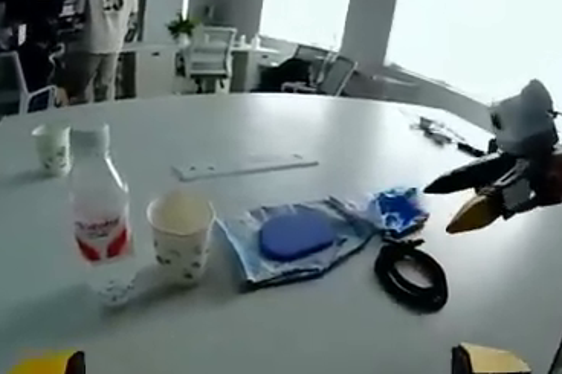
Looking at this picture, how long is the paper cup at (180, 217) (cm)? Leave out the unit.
9.6
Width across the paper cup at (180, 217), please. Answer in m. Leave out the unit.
0.052
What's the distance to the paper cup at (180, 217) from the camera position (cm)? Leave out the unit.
33.2
